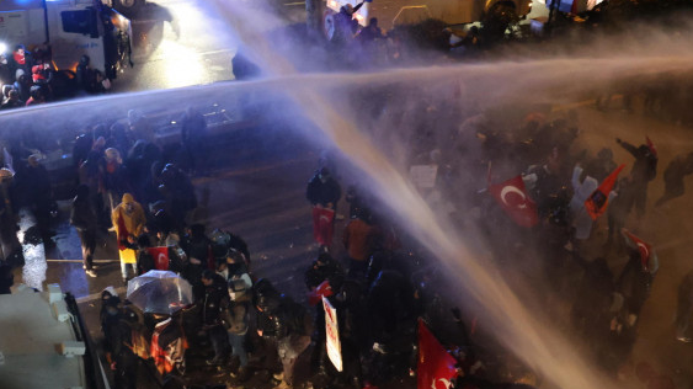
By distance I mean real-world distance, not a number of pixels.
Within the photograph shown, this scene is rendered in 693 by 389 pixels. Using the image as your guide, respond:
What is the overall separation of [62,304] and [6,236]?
4.65 meters

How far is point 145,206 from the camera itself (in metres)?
9.54

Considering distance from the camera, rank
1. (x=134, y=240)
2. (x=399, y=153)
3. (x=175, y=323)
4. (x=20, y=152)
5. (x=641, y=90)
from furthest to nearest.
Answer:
(x=641, y=90), (x=399, y=153), (x=20, y=152), (x=134, y=240), (x=175, y=323)

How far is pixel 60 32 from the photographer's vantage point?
13.2 m

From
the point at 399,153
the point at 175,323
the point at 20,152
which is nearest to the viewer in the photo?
the point at 175,323

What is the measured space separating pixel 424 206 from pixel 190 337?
4196mm

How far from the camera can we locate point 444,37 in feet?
48.5

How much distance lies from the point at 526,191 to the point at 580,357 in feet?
6.71

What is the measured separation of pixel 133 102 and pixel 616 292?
9.01 meters

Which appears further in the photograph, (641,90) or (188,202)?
(641,90)

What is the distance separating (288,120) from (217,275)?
249 inches

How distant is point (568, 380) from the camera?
304 inches

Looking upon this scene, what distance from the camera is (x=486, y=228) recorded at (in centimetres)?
968

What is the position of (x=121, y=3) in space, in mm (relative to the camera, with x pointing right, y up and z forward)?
(-6320, 5371, 19257)

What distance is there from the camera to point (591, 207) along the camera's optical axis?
9.11 metres

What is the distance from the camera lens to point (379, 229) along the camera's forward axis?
845 centimetres

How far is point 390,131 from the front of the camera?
1243 cm

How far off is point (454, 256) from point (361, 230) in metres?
1.61

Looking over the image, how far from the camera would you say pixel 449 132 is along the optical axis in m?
12.2

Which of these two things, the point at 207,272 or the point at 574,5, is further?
the point at 574,5

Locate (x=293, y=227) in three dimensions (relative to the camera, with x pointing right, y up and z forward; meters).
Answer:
(-0.78, -0.47, 10.43)

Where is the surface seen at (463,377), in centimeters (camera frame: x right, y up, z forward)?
(96, -152, 618)
